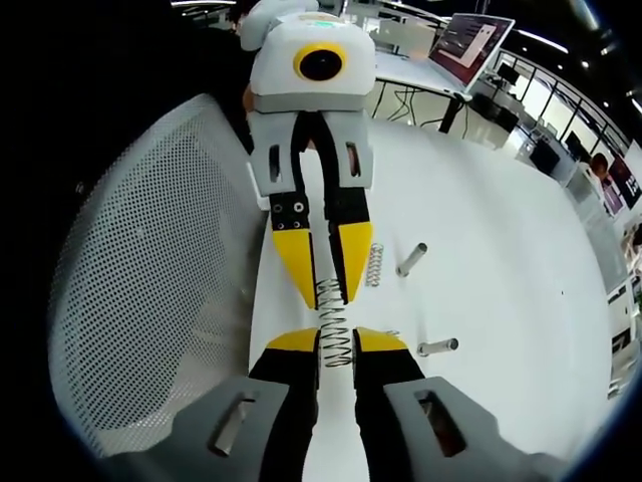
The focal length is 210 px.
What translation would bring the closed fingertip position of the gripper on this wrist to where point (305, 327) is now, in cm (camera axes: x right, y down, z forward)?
(-2.8, 3.0, 7.8)

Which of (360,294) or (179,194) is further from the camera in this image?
(360,294)

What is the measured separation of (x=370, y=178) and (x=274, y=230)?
0.068m

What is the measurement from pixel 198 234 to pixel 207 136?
10.9 centimetres

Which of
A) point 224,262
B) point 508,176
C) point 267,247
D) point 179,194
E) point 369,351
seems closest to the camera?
point 369,351

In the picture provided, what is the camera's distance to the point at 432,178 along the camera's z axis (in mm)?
362

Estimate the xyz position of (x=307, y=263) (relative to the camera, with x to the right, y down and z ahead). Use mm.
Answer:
(-12, 14, 117)

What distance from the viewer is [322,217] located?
0.286m

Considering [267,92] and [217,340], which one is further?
[217,340]

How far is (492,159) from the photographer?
468 millimetres

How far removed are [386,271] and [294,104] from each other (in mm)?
203

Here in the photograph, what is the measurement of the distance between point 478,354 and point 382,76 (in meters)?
0.493

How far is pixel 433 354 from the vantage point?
0.627 ft

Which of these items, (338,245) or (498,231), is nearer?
(338,245)

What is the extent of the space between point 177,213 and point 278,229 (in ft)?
0.413

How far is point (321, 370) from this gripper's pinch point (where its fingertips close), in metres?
0.088

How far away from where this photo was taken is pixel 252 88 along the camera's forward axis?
9.8 cm

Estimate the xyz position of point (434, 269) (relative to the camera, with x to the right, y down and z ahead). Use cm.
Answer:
(13.8, 4.1, 25.3)

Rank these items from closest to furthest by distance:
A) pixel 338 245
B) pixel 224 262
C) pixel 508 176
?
pixel 338 245 → pixel 224 262 → pixel 508 176

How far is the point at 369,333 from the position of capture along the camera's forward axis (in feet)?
0.332

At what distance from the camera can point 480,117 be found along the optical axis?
309.2 cm

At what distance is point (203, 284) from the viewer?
0.188m

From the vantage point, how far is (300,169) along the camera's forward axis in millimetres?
129

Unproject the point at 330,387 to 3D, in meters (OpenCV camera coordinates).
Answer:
(0.001, 0.145, 0.171)

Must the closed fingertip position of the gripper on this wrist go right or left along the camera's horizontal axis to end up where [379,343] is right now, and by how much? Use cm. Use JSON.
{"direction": "right", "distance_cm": 1.9}

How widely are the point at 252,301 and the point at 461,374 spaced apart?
270 mm

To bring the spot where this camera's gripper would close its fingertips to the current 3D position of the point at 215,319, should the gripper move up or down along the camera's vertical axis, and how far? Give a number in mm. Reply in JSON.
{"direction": "down", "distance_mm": 25}
